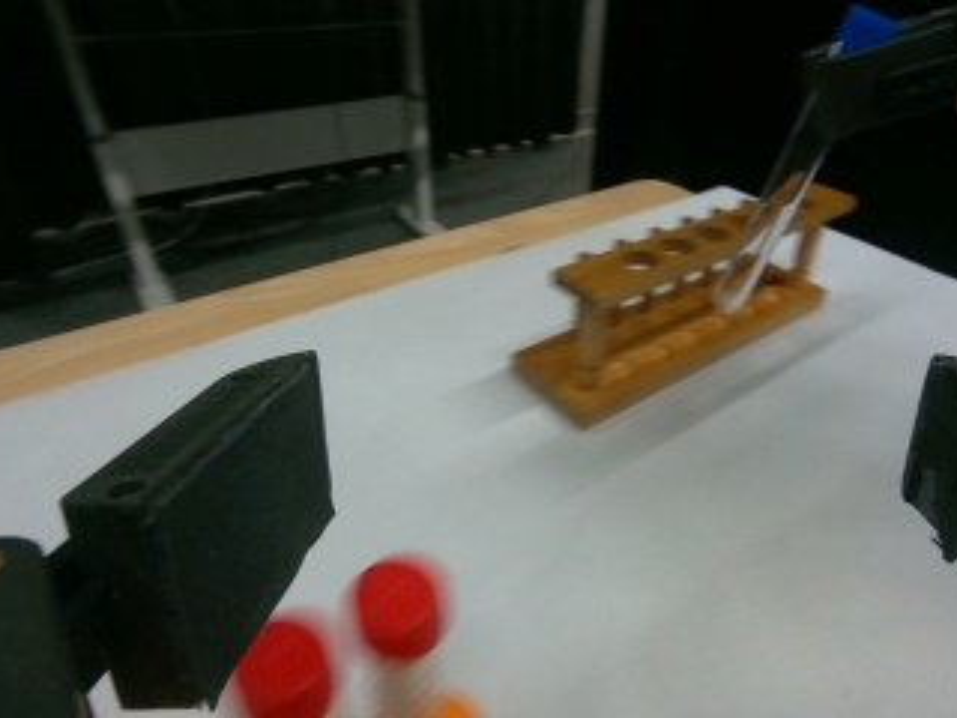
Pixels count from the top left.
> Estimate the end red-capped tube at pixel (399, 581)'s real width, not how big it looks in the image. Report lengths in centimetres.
1.8 cm
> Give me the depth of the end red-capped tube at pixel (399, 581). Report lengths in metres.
I'd estimate 0.138 m.
